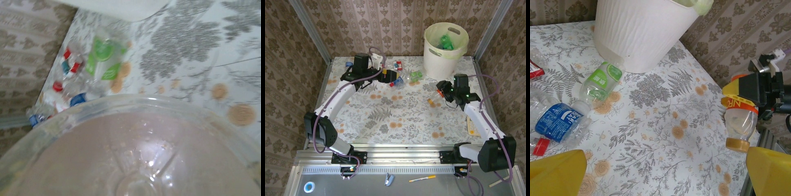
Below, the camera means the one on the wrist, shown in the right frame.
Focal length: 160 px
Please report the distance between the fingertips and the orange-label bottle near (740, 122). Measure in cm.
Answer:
24.4
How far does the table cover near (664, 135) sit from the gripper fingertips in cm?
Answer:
34.6
